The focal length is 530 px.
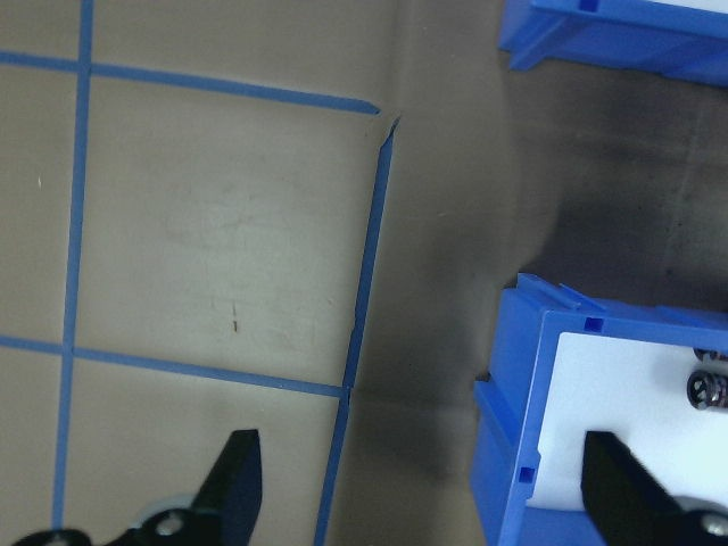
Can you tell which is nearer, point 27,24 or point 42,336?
point 27,24

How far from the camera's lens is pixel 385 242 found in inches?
16.83

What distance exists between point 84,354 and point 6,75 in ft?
0.76

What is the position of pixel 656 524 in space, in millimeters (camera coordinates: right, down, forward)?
(56, 49, 103)

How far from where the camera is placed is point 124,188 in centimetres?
42.3

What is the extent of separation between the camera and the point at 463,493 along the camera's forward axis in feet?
1.53

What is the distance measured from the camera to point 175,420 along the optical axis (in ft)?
1.50

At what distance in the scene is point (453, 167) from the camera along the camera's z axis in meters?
0.42

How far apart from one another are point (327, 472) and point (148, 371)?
17.8 centimetres

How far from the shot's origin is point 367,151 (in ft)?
1.36

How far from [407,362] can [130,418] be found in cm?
24.7

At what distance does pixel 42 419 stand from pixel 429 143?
0.41 metres

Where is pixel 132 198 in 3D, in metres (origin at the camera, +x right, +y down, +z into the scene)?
(-0.190, -0.061, 0.424)

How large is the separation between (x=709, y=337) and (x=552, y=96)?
21.0cm

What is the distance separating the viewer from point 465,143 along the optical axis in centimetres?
41.3

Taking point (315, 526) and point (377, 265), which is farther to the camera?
point (315, 526)

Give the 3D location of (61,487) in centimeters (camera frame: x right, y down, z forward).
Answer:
(-27.6, 19.3, 47.2)

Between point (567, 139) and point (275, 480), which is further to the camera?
point (275, 480)

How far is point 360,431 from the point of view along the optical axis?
1.500ft

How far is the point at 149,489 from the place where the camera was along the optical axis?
47.1 cm

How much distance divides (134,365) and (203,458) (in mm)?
102
